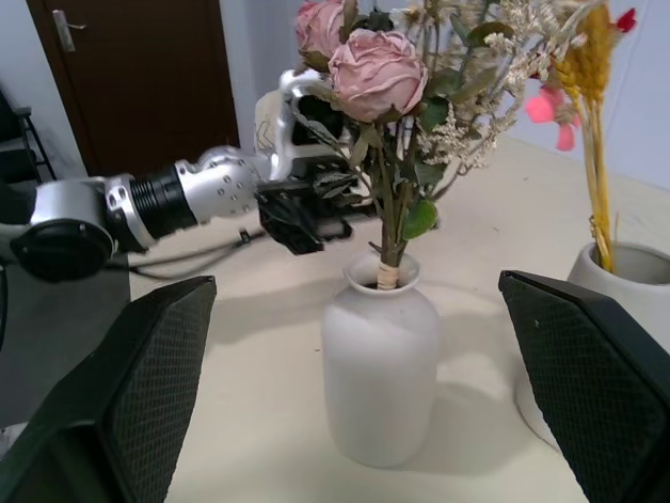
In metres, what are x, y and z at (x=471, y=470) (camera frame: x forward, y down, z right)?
(0.284, 0.148, 0.092)

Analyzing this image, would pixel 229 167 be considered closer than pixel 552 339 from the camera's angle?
No

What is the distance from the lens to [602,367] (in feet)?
0.22

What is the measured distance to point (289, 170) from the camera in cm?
29.0

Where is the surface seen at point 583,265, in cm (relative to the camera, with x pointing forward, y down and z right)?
(25.1, 0.8, 14.7)

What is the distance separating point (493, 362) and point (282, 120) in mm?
264

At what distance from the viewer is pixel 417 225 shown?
0.731 ft

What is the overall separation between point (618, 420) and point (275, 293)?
0.41 meters

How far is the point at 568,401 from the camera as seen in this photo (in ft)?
0.25

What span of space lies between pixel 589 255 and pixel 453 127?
136mm

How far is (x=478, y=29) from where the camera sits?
17.4 centimetres

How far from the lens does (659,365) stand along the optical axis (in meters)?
0.06

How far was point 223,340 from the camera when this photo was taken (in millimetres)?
399

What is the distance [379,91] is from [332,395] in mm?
192

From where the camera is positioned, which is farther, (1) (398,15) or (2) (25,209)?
(2) (25,209)

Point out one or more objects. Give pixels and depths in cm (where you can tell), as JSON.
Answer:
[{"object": "dark door", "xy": [143, 81]}, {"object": "slim wheat bouquet", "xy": [597, 113], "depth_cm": 24.5}]

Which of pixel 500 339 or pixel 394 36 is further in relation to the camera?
pixel 500 339

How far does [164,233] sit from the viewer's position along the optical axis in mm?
329
